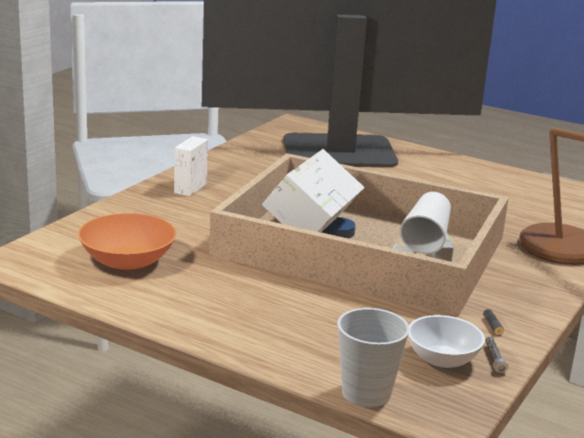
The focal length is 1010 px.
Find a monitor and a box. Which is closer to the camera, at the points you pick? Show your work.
Monitor: pixel (347, 64), depth ≈ 195.0 cm
Box: pixel (313, 193), depth ≈ 155.4 cm
Compare the depths: 155.4 < 195.0
Closer to the camera: box
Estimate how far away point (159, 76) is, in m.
2.872
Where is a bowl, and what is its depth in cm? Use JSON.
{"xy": [445, 340], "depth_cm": 136.8}
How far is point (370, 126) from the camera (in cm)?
460.5
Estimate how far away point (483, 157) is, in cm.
430.9
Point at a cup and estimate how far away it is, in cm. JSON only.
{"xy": [425, 229], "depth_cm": 158.4}
